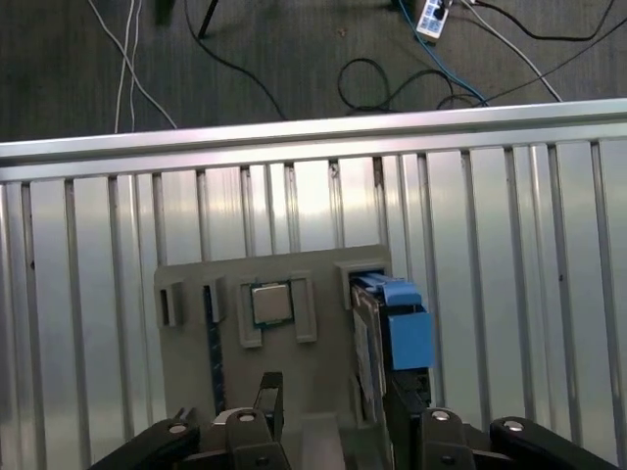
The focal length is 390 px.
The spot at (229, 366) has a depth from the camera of 34 cm.
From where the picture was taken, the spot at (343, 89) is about 121 cm away.
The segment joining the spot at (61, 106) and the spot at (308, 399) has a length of 130 cm.
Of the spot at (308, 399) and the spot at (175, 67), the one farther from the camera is the spot at (175, 67).
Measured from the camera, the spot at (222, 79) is 120 cm away.
